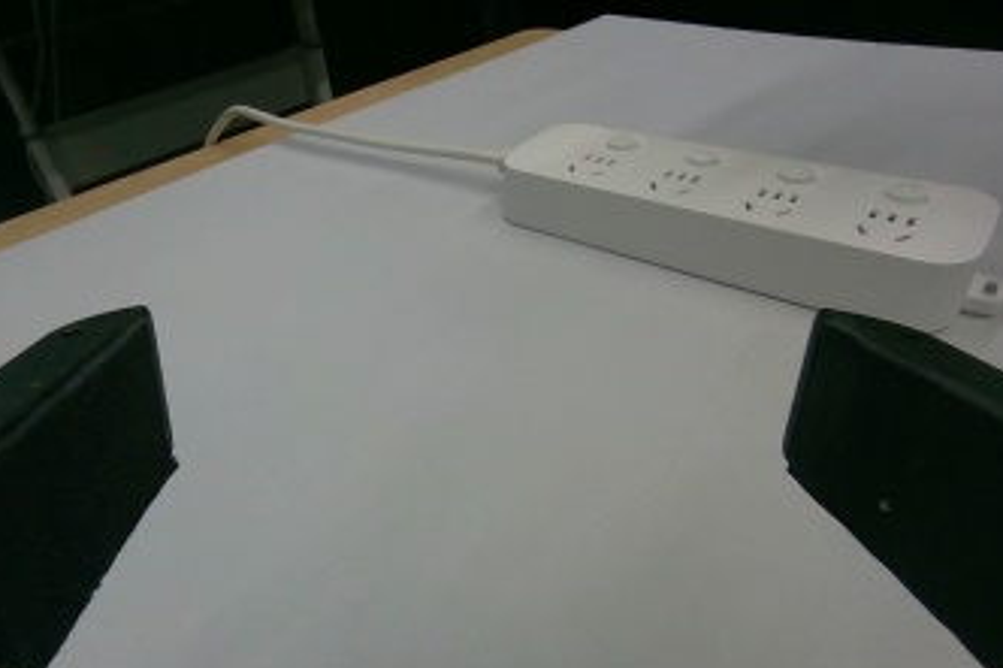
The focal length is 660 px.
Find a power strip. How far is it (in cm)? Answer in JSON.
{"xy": [823, 234], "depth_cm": 25.1}
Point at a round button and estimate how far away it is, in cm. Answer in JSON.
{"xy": [907, 191], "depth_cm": 26.6}
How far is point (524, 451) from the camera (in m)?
0.22
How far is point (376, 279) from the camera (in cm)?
32.2
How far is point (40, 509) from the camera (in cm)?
6.4
